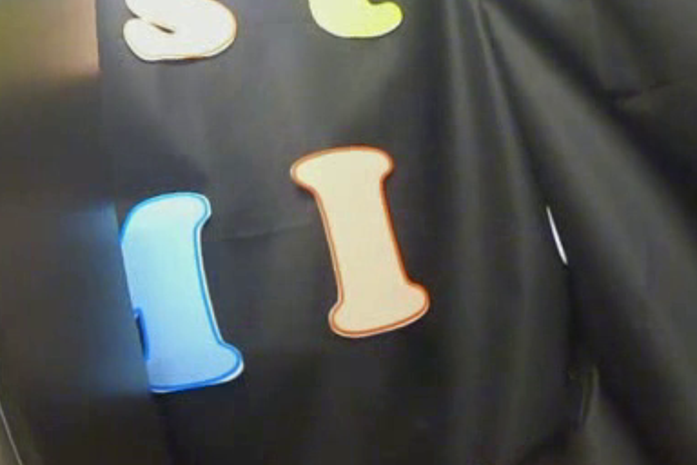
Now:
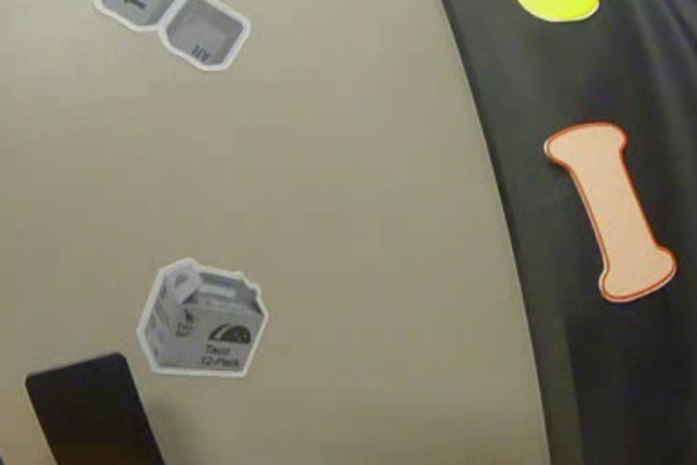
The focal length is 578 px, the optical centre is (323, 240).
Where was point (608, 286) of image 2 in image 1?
[341, 320]
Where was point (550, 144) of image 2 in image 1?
[299, 167]
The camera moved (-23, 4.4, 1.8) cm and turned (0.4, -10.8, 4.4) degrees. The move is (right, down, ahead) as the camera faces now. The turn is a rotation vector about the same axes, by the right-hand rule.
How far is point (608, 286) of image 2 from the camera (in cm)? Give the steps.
In image 1: (341, 320)
Lens distortion: too large to triangulate
Estimated depth ≈ 76.9 cm
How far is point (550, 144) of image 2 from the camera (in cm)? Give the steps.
In image 1: (299, 167)
Lens distortion: too large to triangulate
Estimated depth ≈ 81.7 cm
